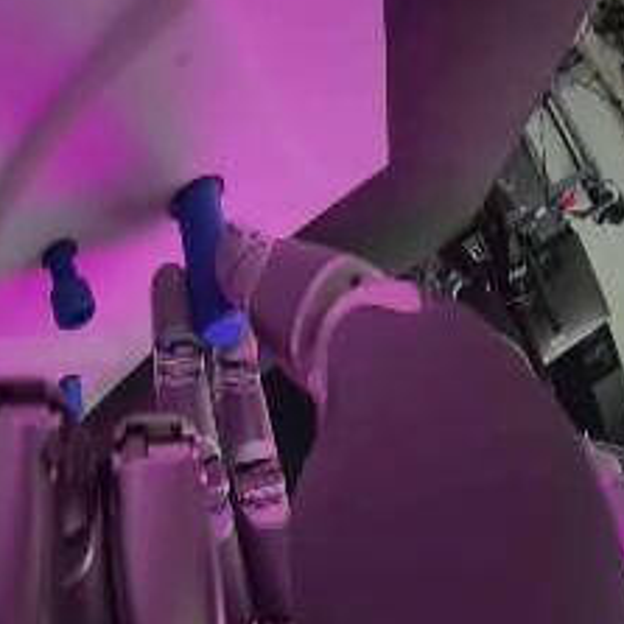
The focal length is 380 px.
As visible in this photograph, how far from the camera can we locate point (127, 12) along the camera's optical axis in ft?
0.230

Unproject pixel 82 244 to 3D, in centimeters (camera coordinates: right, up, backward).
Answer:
(-7.5, 2.0, -11.3)

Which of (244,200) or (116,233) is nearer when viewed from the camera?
(116,233)

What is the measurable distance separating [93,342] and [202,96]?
124 mm

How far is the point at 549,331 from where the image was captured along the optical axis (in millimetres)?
1256

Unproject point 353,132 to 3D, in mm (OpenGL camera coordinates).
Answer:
(19, 68, -174)

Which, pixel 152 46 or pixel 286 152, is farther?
pixel 286 152

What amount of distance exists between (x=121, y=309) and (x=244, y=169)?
0.081 m

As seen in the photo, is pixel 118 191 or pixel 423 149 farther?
pixel 423 149

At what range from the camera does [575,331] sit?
123.9 cm

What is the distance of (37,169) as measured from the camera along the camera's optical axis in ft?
0.263

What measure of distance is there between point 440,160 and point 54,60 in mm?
260

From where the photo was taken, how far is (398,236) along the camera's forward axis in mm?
399

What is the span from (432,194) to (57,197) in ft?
1.027

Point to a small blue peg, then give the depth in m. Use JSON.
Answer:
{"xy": [202, 250], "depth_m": 0.128}

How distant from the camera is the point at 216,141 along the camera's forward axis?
122mm

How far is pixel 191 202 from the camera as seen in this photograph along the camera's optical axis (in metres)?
0.124

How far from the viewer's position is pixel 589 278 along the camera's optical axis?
1220mm
